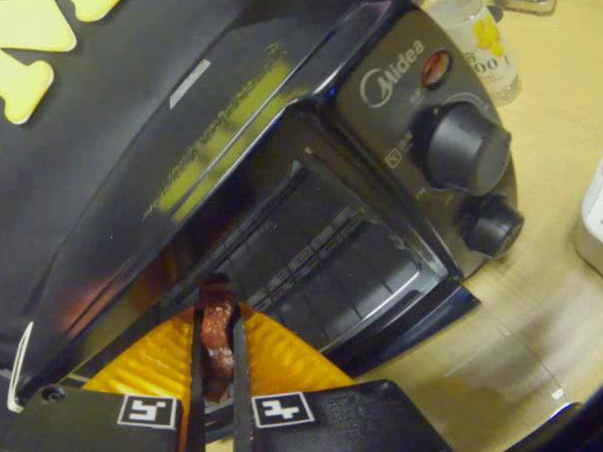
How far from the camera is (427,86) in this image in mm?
94

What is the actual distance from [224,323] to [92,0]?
0.518 meters

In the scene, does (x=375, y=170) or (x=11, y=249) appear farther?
(x=11, y=249)

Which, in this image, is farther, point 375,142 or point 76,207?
point 76,207

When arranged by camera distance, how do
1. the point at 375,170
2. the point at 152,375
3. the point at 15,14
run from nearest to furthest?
the point at 152,375 < the point at 375,170 < the point at 15,14

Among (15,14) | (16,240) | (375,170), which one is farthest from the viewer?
(16,240)

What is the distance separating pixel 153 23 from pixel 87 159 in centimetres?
26.4

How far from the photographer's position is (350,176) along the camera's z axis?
103 millimetres

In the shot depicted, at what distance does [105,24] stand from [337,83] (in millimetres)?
461

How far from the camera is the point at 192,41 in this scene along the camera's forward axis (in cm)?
37.5

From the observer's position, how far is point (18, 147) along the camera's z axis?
1.076ft

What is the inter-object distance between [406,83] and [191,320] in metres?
0.123

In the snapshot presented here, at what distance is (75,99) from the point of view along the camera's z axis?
0.346 m

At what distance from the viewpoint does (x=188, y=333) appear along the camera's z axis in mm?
107

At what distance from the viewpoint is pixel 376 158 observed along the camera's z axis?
100 millimetres

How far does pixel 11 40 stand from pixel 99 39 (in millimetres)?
160

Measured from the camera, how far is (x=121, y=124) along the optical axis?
1.299 feet

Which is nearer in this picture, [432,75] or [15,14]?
[432,75]

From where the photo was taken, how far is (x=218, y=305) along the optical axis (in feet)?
0.399

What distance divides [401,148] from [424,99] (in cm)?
2.1

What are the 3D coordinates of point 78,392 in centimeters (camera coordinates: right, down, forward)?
(-5.3, 5.5, 5.9)

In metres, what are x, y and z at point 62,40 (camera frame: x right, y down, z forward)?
(-0.334, -0.312, 0.290)

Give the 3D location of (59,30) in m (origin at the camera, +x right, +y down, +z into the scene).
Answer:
(-0.337, -0.329, 0.278)
